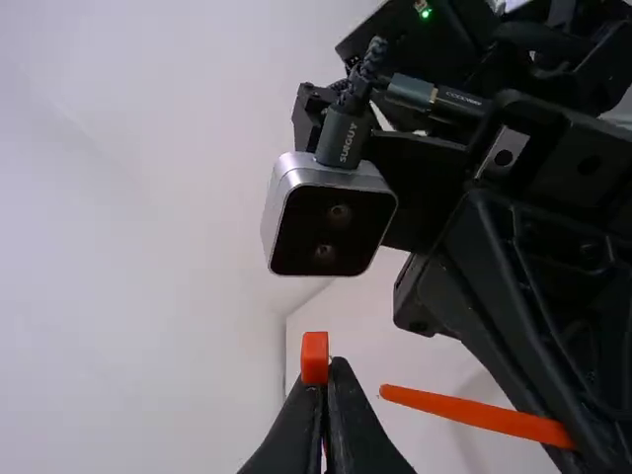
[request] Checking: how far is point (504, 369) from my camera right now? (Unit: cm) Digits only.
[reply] 10.6
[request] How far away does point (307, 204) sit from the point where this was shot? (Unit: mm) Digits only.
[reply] 129
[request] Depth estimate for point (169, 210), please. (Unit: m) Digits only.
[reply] 0.892
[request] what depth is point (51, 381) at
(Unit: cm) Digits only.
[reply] 42.5
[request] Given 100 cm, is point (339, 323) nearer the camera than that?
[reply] Yes
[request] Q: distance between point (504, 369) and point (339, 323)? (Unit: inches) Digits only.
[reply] 29.0
